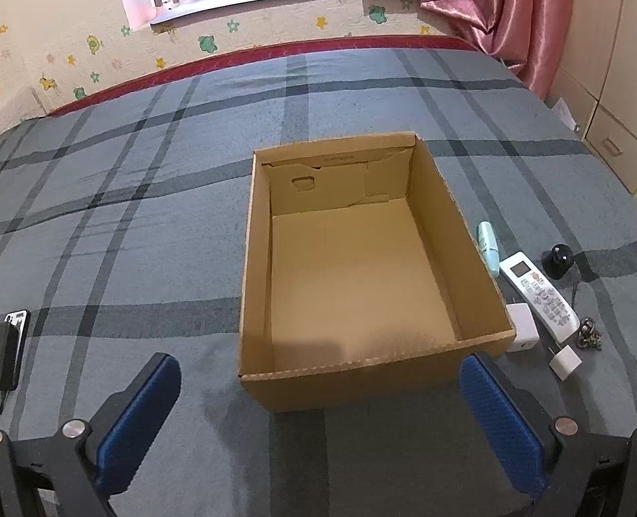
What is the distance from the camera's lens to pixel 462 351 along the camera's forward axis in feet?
0.780

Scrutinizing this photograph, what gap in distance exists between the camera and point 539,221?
439 millimetres

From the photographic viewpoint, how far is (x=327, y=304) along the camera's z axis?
0.395 metres

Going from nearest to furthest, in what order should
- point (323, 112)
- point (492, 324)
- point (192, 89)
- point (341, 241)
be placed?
1. point (492, 324)
2. point (341, 241)
3. point (323, 112)
4. point (192, 89)

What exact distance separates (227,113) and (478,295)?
680 millimetres

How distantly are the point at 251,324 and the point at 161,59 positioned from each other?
140.0 centimetres

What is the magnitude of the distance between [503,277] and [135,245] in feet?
1.806

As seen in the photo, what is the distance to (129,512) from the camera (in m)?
0.240

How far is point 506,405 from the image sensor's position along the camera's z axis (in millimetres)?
75

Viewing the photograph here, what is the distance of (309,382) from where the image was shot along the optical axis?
245mm

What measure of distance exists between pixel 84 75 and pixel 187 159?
1.144m

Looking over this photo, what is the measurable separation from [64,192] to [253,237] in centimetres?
63.1

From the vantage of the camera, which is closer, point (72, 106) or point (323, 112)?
point (323, 112)

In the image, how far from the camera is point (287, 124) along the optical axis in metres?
0.665

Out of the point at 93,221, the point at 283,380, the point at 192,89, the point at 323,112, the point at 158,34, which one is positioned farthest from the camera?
the point at 158,34

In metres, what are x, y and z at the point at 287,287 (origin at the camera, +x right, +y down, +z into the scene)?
(-0.038, 0.037, 0.415)

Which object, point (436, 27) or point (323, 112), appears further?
point (436, 27)

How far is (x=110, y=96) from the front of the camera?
112.9 centimetres

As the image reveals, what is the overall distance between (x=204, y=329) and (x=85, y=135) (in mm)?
826

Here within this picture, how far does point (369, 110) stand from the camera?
0.675m

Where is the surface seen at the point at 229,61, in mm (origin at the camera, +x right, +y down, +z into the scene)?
(-346, -764, 1116)

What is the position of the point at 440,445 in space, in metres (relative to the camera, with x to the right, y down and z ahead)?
(0.119, 0.182, 0.276)

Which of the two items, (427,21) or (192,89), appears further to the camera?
(427,21)
